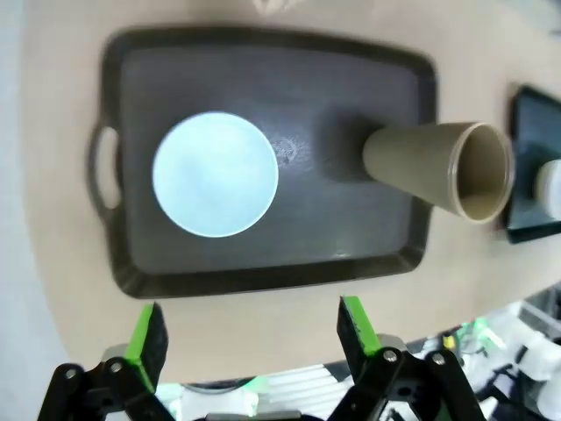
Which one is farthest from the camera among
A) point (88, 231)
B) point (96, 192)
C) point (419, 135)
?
point (88, 231)

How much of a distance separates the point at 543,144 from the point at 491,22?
0.264 metres

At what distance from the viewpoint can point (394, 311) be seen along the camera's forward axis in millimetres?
452

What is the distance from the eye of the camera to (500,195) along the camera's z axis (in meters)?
0.244

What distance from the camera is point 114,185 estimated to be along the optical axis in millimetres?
310

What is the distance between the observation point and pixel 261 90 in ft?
1.067

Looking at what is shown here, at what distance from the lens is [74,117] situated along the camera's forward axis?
0.947ft

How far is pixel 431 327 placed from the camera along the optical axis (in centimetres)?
48.7

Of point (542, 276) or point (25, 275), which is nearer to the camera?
point (25, 275)

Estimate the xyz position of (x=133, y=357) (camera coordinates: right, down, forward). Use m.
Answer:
(-0.049, 0.049, 0.097)

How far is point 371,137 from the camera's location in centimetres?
35.9

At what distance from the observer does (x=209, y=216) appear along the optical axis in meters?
0.298

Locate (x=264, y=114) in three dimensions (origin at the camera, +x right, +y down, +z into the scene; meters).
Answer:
(-0.010, -0.111, 0.332)

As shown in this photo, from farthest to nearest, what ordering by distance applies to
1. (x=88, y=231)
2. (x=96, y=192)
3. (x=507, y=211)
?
1. (x=507, y=211)
2. (x=88, y=231)
3. (x=96, y=192)

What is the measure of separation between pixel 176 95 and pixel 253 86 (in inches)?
3.26

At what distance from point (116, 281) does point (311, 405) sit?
57.3 cm

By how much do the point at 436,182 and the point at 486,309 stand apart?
457mm

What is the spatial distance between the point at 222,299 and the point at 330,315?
0.504ft

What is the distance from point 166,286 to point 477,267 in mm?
502

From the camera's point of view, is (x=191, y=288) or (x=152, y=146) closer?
(x=152, y=146)

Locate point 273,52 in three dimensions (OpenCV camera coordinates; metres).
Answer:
(0.000, -0.181, 0.318)

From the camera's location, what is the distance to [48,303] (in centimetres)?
33.1

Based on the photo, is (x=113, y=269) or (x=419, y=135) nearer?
(x=419, y=135)
